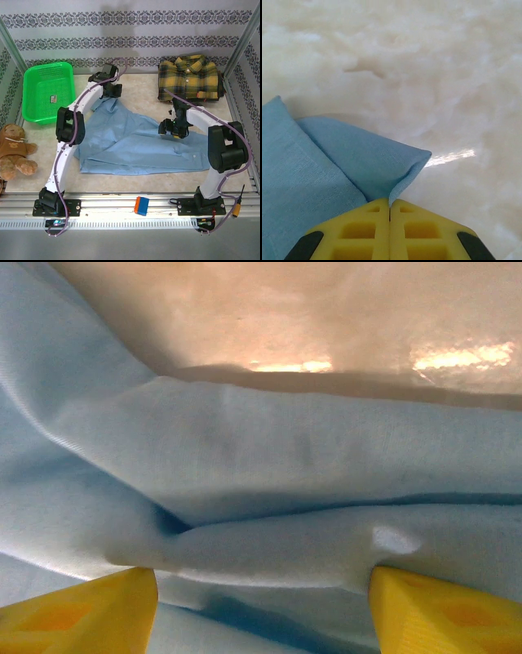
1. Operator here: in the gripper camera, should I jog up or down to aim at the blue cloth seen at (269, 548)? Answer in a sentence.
It has to go up to point at the blue cloth seen at (269, 548).
